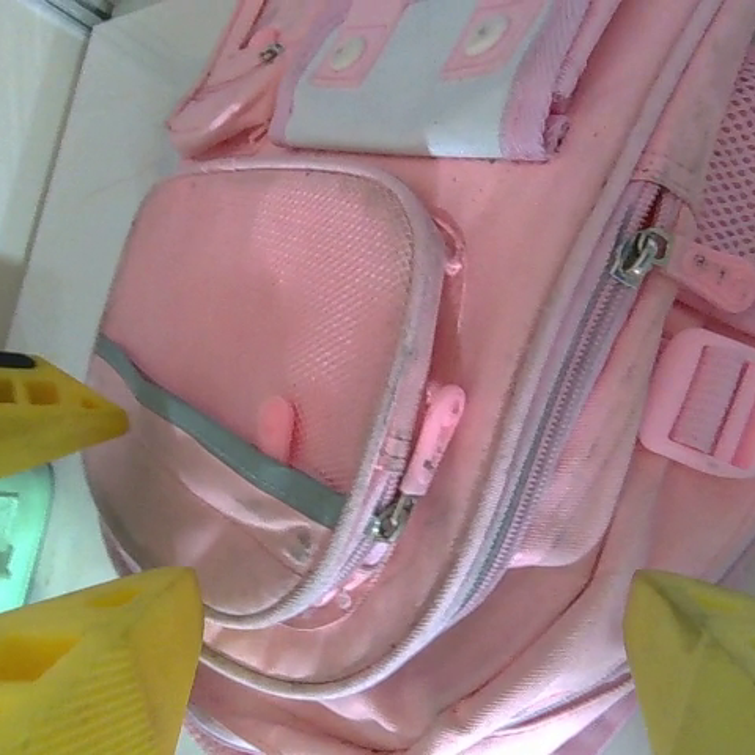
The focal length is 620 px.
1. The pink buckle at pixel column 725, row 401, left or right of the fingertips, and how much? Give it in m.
0.076 m right, more or less.
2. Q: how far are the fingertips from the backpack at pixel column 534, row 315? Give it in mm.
80 mm.
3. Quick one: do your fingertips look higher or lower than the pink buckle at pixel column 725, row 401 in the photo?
The fingertips are lower in the photo.
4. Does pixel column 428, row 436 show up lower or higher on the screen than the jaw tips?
In the photo, pixel column 428, row 436 appears higher than the jaw tips.
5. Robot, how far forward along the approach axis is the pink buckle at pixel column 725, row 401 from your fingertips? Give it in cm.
I'd say 6.2 cm.
